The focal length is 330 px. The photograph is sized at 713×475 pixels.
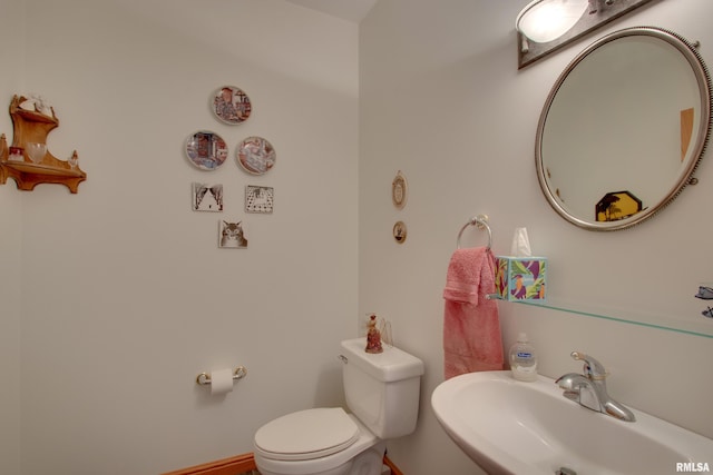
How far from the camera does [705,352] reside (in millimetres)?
711

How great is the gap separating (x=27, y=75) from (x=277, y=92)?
43.6 inches

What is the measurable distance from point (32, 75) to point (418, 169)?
1.77m

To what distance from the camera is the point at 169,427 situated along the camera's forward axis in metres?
1.68

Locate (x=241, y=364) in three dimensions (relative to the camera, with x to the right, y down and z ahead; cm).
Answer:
(-64, 70, 183)

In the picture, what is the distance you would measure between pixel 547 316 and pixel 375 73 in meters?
1.63

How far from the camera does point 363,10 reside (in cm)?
205

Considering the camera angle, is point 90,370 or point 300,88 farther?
point 300,88

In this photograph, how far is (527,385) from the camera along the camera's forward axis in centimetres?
95

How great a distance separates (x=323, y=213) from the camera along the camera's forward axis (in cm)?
207

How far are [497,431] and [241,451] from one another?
1.52 m

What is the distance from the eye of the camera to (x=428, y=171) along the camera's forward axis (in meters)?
1.53

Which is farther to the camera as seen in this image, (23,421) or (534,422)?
(23,421)

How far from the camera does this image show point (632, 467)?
0.72 meters

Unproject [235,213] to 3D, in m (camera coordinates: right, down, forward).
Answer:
(-0.67, -0.14, 1.83)

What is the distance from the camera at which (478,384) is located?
39.3 inches

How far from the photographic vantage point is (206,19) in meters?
1.79

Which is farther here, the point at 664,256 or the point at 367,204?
the point at 367,204

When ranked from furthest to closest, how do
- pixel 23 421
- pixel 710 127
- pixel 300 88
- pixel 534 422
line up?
pixel 300 88 > pixel 23 421 > pixel 534 422 > pixel 710 127

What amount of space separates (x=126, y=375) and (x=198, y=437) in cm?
50

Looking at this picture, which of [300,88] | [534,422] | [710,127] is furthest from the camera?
[300,88]

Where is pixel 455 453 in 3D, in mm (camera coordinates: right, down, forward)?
(393, 861, 1317)

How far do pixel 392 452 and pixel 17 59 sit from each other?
8.36ft
